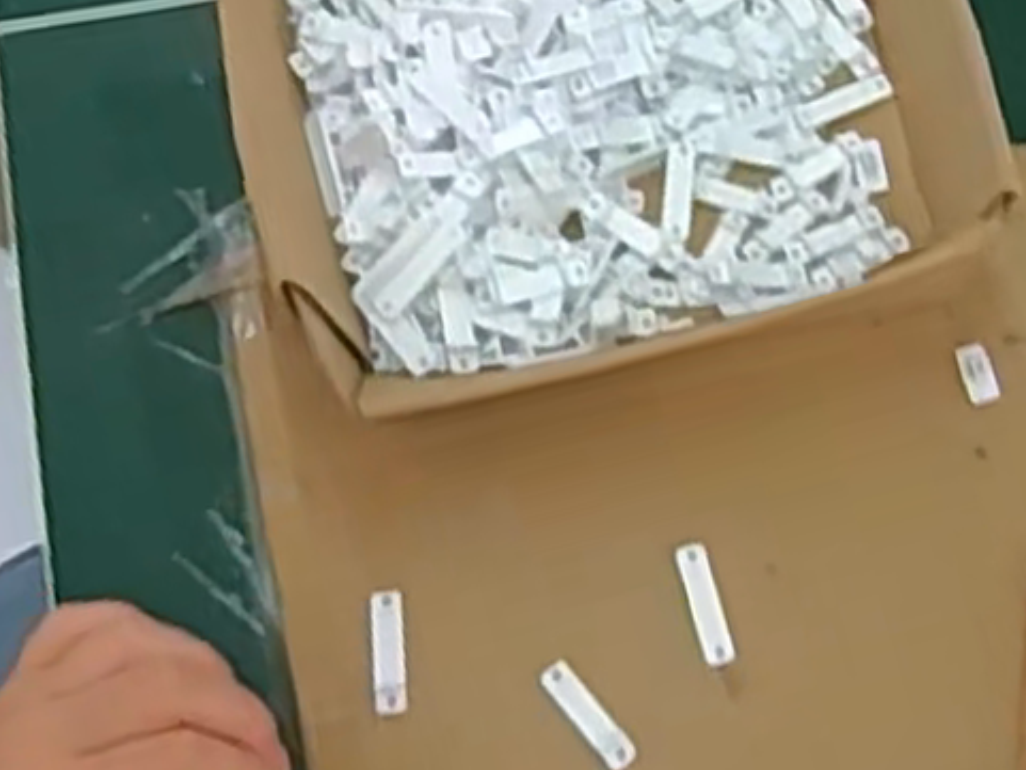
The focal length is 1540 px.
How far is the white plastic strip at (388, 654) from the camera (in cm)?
47.6
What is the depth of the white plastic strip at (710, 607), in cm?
48.5
